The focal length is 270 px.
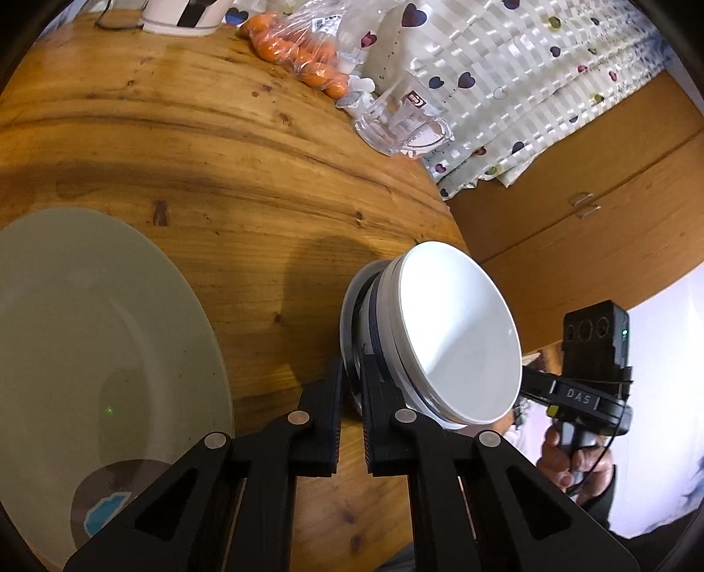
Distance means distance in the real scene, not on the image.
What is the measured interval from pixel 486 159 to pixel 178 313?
1.05 m

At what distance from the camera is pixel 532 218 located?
82.0 centimetres

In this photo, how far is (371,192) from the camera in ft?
0.93

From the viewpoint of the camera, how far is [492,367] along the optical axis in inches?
5.85

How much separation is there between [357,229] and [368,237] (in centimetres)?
1.4

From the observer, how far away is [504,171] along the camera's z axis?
2.745 feet

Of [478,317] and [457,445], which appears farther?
[478,317]

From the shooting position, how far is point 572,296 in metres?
0.71

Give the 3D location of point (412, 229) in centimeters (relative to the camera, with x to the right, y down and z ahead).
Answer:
(7.5, -7.9, 31.3)

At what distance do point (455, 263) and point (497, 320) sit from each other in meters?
0.05

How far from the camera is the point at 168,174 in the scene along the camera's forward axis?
5.29 inches

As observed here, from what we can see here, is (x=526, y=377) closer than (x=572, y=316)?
Yes

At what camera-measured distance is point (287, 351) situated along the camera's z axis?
0.495ft

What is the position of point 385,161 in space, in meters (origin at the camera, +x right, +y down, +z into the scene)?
(0.050, -0.190, 0.350)

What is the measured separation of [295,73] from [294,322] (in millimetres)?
372

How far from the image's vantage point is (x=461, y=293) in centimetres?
17.2

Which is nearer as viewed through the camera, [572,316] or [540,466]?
[540,466]

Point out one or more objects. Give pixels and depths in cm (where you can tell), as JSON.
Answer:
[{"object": "small grey plate", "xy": [352, 308], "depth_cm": 14.8}, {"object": "glass mug", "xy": [405, 118]}, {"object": "large pale plate", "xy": [88, 352]}, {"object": "wooden cabinet", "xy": [593, 206]}]
